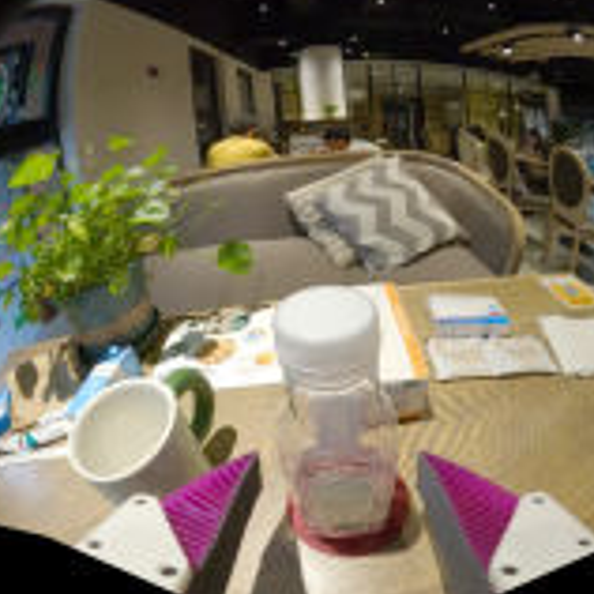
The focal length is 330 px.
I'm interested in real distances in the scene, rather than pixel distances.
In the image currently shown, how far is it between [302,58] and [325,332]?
5261mm

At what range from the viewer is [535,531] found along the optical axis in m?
0.06

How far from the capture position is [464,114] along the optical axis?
4.79m

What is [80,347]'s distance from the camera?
37.8 cm

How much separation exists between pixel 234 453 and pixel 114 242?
0.28 meters

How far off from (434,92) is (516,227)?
18.086 ft

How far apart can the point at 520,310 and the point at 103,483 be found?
487 millimetres

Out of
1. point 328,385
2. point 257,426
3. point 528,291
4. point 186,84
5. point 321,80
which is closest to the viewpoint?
point 328,385

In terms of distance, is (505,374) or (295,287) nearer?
(505,374)

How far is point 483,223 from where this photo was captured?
0.97 metres

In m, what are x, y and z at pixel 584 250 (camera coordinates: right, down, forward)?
(2.705, -0.561, 2.217)

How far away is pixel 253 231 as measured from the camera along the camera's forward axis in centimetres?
132.6

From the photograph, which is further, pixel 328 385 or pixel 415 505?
pixel 415 505

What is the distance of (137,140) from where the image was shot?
191.9 centimetres

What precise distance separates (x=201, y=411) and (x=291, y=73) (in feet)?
20.12

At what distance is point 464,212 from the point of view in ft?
3.48

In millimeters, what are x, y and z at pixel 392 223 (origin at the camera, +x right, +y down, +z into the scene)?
(308, -247, 1033)

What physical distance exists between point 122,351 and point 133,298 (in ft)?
0.23

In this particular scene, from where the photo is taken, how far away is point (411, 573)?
0.14m

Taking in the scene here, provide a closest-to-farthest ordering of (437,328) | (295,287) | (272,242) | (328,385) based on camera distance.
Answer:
1. (328,385)
2. (437,328)
3. (295,287)
4. (272,242)

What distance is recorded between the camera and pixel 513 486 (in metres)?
0.17

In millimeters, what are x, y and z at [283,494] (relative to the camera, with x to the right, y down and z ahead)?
(-14, 145, 213)
